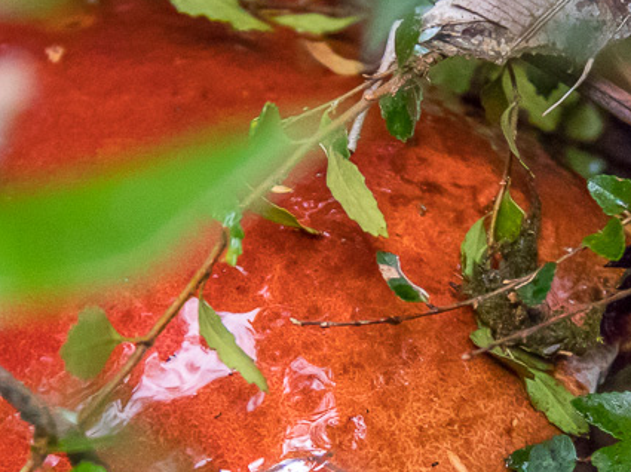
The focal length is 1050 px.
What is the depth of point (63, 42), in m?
0.203
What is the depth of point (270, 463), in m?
0.157
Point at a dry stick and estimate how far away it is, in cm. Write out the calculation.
Pixel: (435, 309)
Endpoints: (293, 324), (579, 248)
Size in pixels = √((579 - 293)² + (324 - 248)²) = 296 px
Physical size ≈ 4.6 cm
Distance = focal length · physical size / size in pixels = 1050 · 4.6 / 296 = 16.3 cm
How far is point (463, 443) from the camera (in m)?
0.163
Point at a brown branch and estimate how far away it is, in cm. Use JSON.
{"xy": [603, 303], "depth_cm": 17.6}
